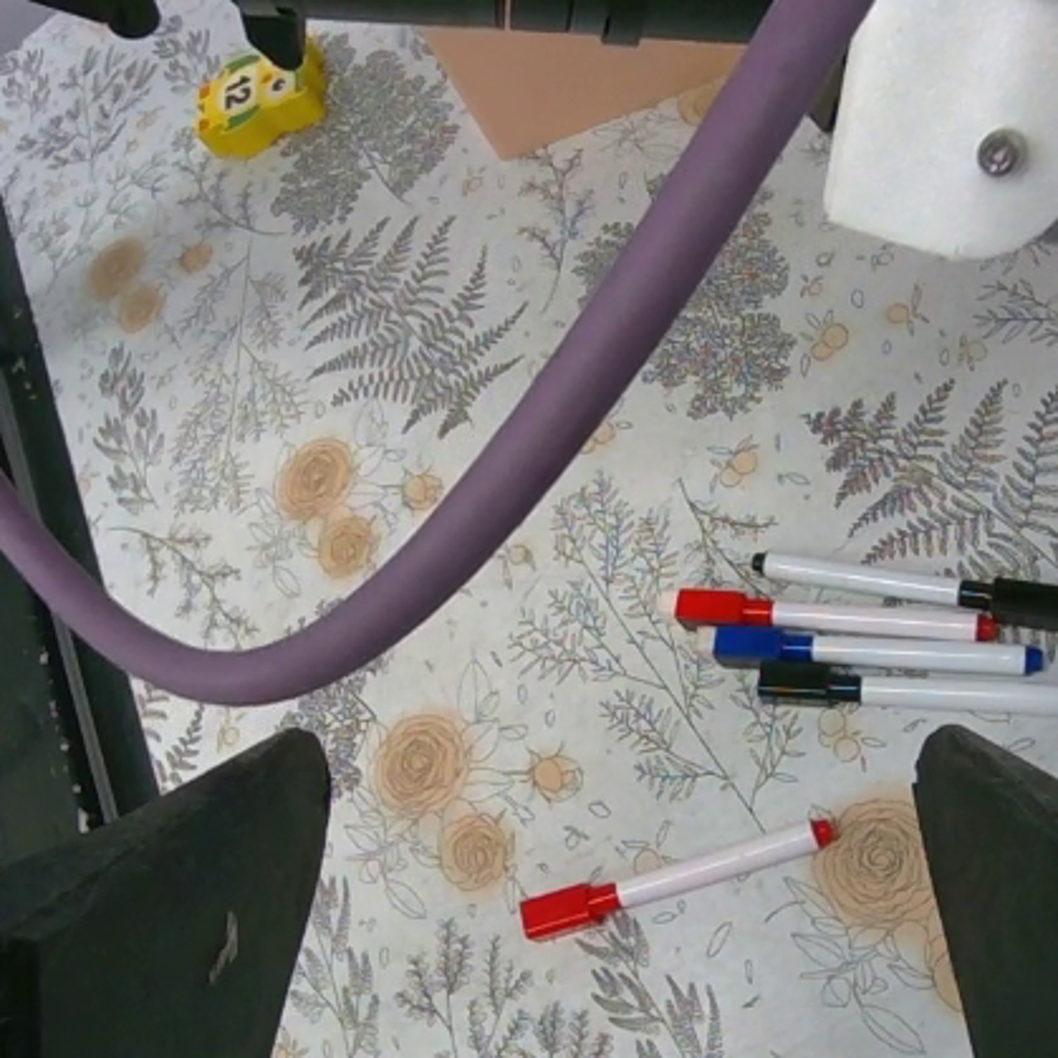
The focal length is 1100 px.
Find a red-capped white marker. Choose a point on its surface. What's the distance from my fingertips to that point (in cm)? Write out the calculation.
Where the fingertips would meet: pixel (620, 753), depth ≈ 14.9 cm
Red-capped white marker: pixel (574, 907), depth ≈ 35.5 cm
Forward = object depth - fingertip depth = 35.5 - 14.9 = 20.6 cm
Right of the fingertips ≈ -1.6 cm
Down from the fingertips ≈ 7.6 cm
Total distance = sqrt(forward^2 + right^2 + down^2) = sqrt(20.6^2 + (-1.6)^2 + 7.6^2) = 22.0 cm
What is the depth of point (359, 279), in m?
0.514
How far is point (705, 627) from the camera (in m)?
0.387
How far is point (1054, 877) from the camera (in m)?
0.101
